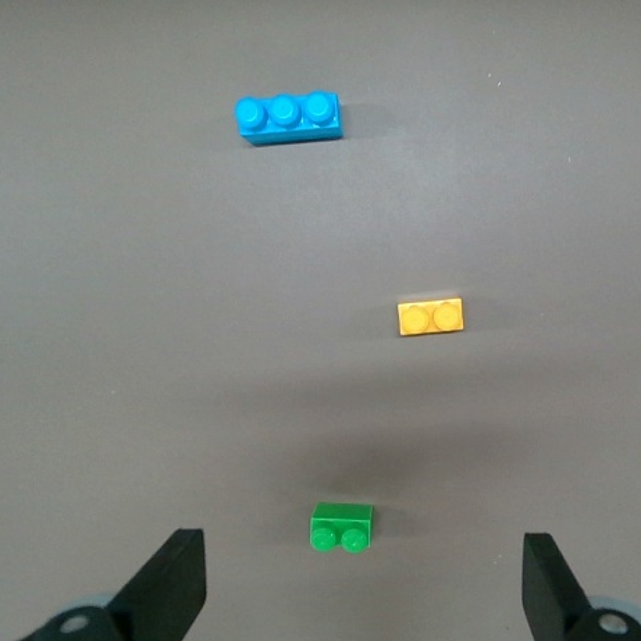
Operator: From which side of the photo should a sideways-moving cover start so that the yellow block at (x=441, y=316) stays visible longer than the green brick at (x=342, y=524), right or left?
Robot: Left.
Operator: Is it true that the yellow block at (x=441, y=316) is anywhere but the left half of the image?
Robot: Yes.
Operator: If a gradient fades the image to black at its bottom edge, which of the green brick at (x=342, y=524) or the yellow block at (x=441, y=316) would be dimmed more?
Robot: The green brick.
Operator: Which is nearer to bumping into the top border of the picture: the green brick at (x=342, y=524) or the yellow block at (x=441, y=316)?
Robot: The yellow block.
